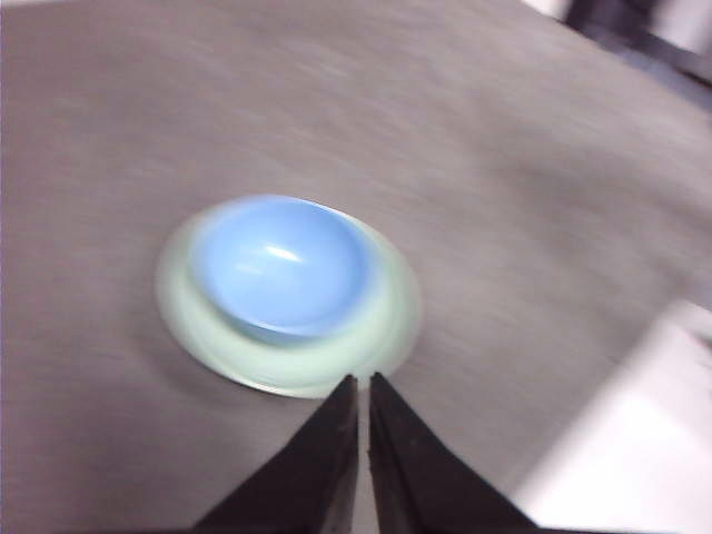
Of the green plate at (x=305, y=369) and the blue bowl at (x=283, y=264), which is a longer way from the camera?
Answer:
the blue bowl
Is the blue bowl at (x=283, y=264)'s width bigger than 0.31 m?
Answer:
no
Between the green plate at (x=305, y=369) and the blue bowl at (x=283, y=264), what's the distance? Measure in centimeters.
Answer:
roughly 11 cm
